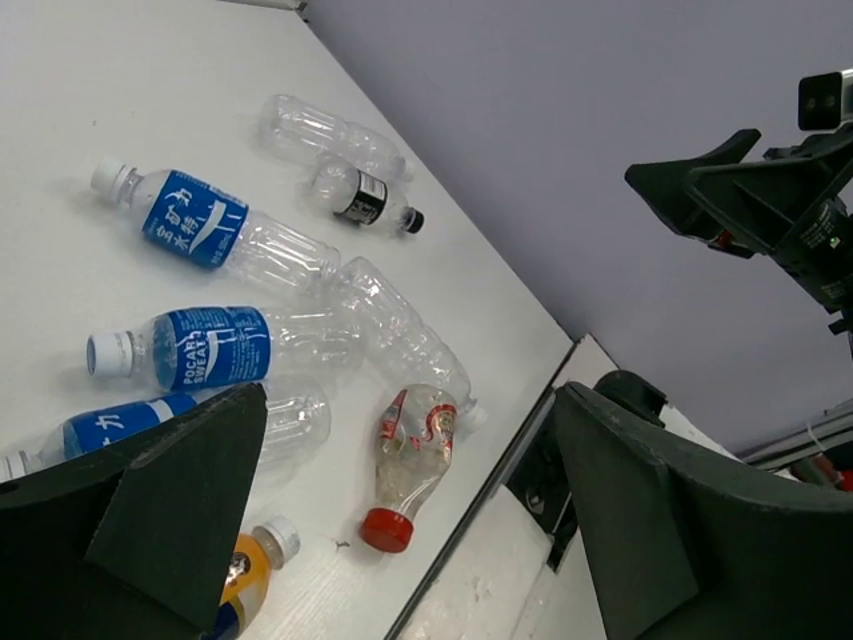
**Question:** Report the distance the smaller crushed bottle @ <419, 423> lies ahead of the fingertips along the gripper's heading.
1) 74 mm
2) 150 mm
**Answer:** 2

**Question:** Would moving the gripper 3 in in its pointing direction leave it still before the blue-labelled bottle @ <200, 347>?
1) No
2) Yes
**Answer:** 2

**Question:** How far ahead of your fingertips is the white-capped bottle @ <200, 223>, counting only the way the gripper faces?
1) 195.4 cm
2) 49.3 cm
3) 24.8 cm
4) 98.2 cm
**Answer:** 3

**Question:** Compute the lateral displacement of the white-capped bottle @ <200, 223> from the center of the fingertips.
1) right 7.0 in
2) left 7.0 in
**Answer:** 2

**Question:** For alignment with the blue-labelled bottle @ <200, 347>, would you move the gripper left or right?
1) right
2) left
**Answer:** 2

